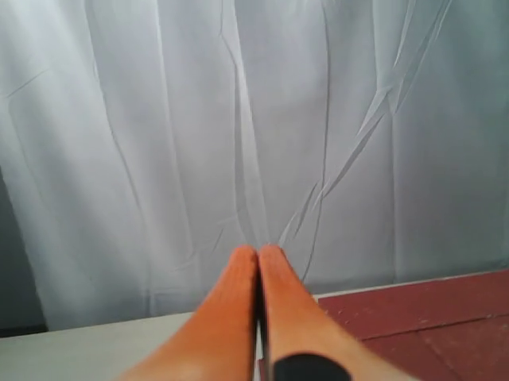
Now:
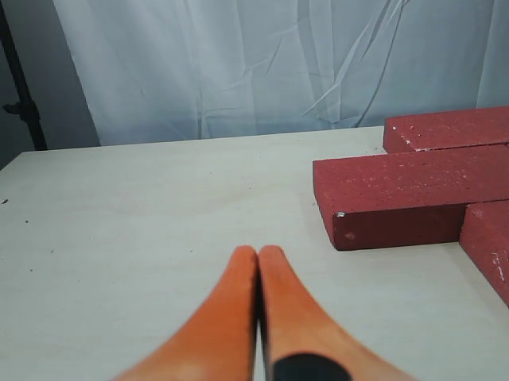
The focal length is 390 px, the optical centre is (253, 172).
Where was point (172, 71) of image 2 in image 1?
[123, 257]
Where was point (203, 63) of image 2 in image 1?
[154, 249]
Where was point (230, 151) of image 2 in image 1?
hidden
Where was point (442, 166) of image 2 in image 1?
hidden
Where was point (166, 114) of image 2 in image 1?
[116, 296]
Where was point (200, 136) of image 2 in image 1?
[149, 315]
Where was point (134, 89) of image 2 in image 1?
[85, 275]
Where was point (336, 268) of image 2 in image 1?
out of view
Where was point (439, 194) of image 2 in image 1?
out of view
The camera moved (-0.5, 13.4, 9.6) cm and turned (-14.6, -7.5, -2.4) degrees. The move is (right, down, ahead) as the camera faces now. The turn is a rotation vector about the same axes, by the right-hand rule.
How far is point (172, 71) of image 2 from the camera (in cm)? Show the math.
Same point in image 1: (123, 257)
Lens distortion: small
Without the rotation = (123, 257) rotated by (14.6, 7.5, 2.4) degrees = (179, 151)
Parallax in y = 151 − 71 = 80 px
Pixels from centre = 151 − 172 = -21 px
Depth = (focal length × move down − pixels from centre × move ahead) / parallax = (390 × 13.4 − (-21) × 9.6) / 80 = (5226 − (-201.6)) / 80 = 5427.6 / 80 = 67.8 cm
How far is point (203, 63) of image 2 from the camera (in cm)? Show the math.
Same point in image 1: (154, 249)
Lens distortion: small
Without the rotation = (154, 249) rotated by (14.6, 7.5, 2.4) degrees = (207, 145)
Parallax in y = 145 − 63 = 82 px
Pixels from centre = 145 − 172 = -27 px
Depth = (focal length × move down − pixels from centre × move ahead) / parallax = (390 × 13.4 − (-27) × 9.6) / 82 = (5226 − (-259.2)) / 82 = 5485.2 / 82 = 66.9 cm
